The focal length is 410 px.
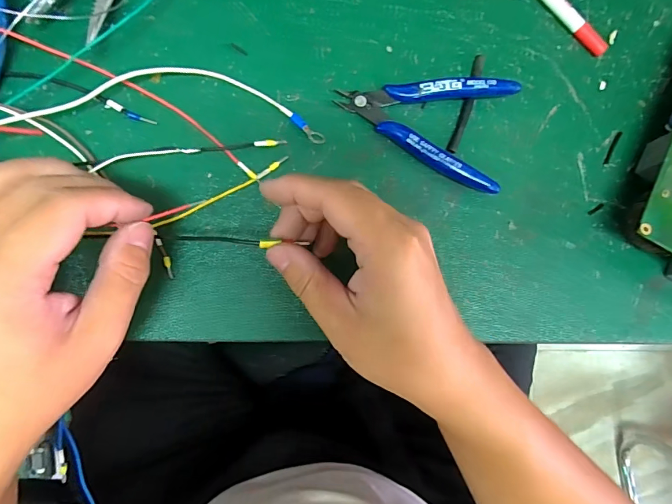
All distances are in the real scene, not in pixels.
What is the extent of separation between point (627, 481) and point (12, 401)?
1413mm

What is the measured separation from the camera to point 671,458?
101.9cm

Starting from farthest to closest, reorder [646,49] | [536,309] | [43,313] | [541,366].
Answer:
[541,366]
[646,49]
[536,309]
[43,313]

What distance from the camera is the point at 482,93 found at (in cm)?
27.8

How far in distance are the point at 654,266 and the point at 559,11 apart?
7.87 inches

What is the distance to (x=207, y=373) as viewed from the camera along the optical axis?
0.54 meters

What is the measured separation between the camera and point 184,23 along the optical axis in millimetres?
277

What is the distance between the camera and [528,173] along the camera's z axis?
11.47 inches

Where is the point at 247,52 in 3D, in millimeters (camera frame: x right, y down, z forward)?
(-60, -136, 279)

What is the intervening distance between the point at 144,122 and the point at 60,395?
0.556 ft

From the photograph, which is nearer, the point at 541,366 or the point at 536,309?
the point at 536,309

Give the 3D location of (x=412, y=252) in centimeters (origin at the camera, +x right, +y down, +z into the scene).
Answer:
(3.5, 0.0, 18.8)

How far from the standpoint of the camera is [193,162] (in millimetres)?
264

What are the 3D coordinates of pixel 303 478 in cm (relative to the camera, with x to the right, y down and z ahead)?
(-2.8, 20.1, 36.2)

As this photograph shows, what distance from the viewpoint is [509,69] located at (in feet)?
0.98

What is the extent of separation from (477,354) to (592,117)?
0.681 feet

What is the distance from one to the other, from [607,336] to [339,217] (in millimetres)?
223

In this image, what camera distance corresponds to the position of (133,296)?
20.1 centimetres

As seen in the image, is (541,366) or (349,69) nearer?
(349,69)

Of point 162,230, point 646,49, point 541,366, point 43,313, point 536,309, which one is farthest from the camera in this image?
point 541,366

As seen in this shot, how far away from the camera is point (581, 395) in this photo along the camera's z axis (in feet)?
3.63

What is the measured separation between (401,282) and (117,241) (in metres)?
0.14

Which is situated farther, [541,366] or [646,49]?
[541,366]
